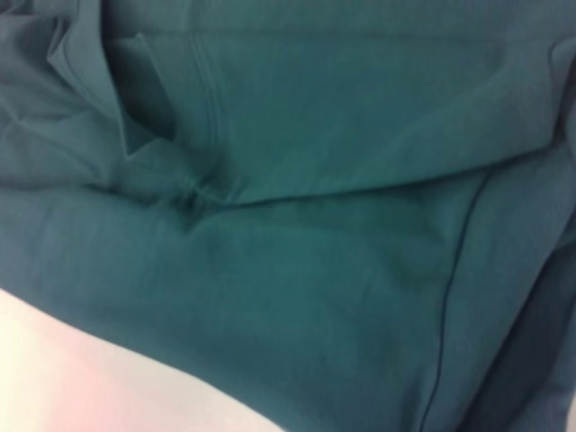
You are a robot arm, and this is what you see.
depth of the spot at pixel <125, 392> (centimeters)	28.6
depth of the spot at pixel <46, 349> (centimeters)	31.6
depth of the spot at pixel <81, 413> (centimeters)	29.7
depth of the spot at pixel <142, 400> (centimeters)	28.1
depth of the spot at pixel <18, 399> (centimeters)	32.1
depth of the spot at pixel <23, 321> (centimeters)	32.8
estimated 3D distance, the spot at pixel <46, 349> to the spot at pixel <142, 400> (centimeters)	7.6
